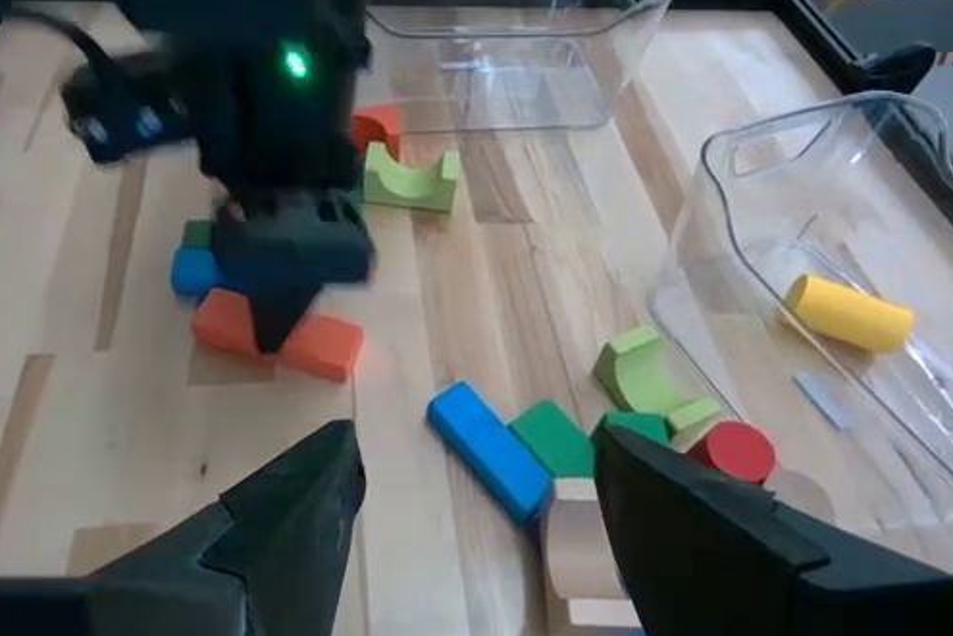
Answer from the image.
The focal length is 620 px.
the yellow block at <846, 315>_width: 3.0 cm.
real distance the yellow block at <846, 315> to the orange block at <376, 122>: 32.1 cm.
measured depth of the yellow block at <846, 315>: 36.3 cm.
